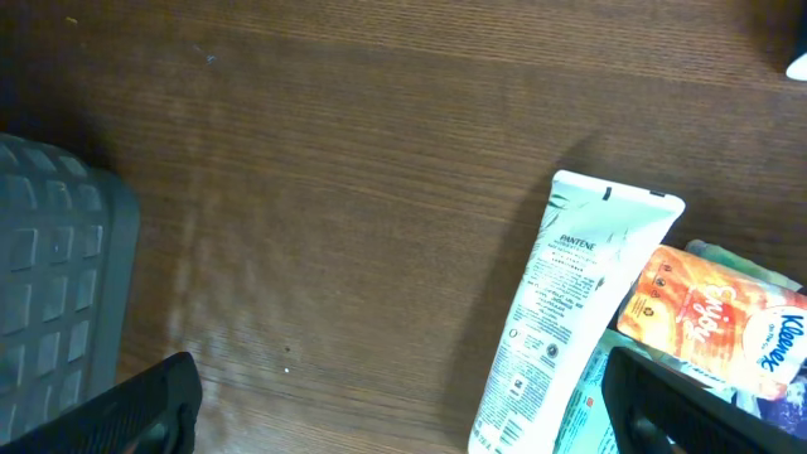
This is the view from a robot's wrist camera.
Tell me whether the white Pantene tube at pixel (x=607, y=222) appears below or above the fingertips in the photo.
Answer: above
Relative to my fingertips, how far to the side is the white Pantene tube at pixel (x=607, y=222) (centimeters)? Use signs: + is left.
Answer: -11.4
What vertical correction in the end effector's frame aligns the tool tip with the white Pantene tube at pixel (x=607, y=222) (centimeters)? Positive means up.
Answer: -2.6
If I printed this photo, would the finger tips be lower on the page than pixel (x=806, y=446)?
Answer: no
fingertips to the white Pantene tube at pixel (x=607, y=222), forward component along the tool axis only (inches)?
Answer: 5.4
